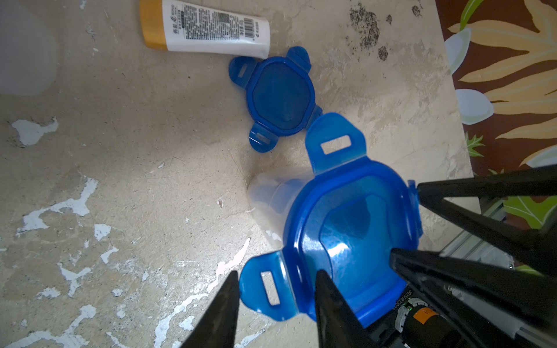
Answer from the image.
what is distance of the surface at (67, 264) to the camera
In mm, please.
180 mm
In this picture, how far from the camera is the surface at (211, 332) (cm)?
6.1 cm
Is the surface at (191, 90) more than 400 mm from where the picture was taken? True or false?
False
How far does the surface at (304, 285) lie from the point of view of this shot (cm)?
9.5 cm
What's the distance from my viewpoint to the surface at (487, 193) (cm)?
11.1 cm
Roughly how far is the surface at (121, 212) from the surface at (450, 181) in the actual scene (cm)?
27.2 cm
